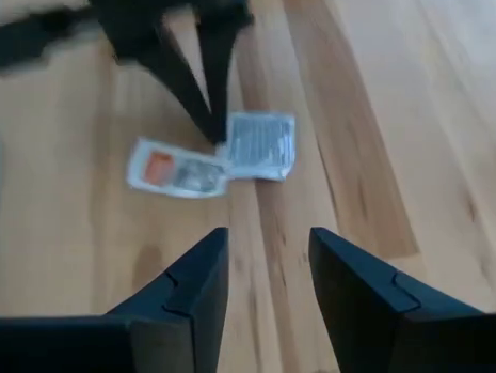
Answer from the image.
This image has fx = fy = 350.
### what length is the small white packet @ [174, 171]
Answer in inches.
I'd put the small white packet @ [174, 171] at 2.4 in.

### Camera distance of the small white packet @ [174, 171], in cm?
It's about 21.4 cm away.

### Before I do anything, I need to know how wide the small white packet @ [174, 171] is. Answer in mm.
Maybe 31 mm.

